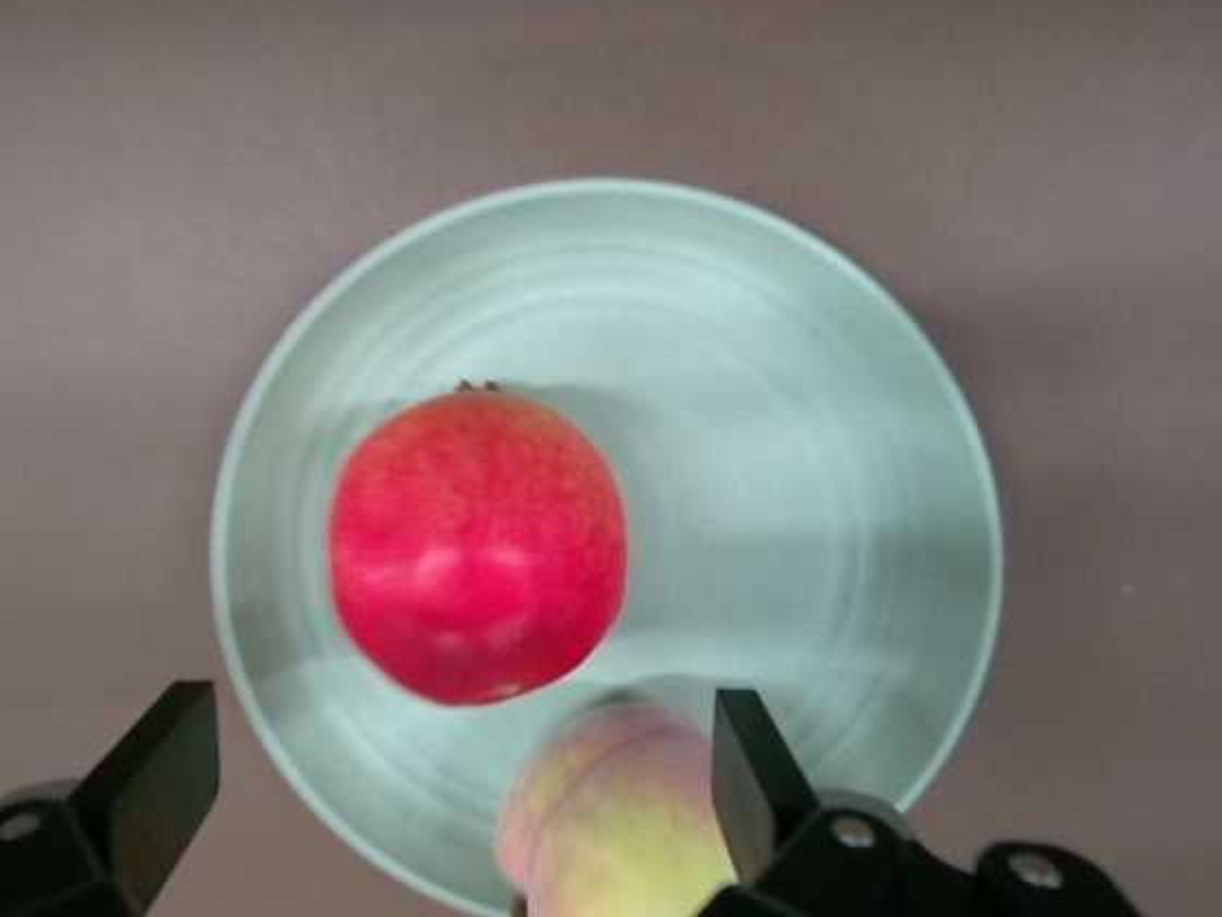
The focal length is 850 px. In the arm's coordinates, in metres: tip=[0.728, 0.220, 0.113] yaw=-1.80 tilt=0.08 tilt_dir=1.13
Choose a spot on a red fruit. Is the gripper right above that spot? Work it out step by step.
Red fruit: at (476, 542)
Where the gripper would land: (496, 629)
Error right in the picture ~ -0.005 m
Error up in the picture ~ 0.021 m
Picture right, in the arm's axes = (cos(yaw), sin(yaw)) = (cos(-1.80), sin(-1.80)) = (-0.227, -0.974)
Picture up, in the arm's axes = (-sin(yaw), cos(yaw)) = (0.974, -0.227)
Move = error right * picture right + error up * picture up = -0.005 * (-0.227, -0.974) + 0.021 * (0.974, -0.227) = (0.022, 0.000) m
Target = tip + move = (0.728, 0.220) + (0.022, 0.000) = (0.750, 0.220) m
Distance to move = sqrt(0.022**2 + 0.000**2) = 0.022 m
Lined up (within 0.02 m)? 0.022 >= 0.02, so no
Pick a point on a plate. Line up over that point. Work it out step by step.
Plate: at (786, 459)
Where the gripper would land: (496, 629)
Error right in the picture ~ 0.084 m
Error up in the picture ~ 0.029 m
Picture right, in the arm's axes = (cos(yaw), sin(yaw)) = (cos(-1.80), sin(-1.80)) = (-0.227, -0.974)
Picture up, in the arm's axes = (-sin(yaw), cos(yaw)) = (0.974, -0.227)
Move = error right * picture right + error up * picture up = 0.084 * (-0.227, -0.974) + 0.029 * (0.974, -0.227) = (0.009, -0.088) m
Target = tip + move = (0.728, 0.220) + (0.009, -0.088) = (0.737, 0.132) m
Distance to move = sqrt(0.009**2 + (-0.088)**2) = 0.088 m
Lined up already (within 0.02 m)? 0.088 >= 0.02, so no
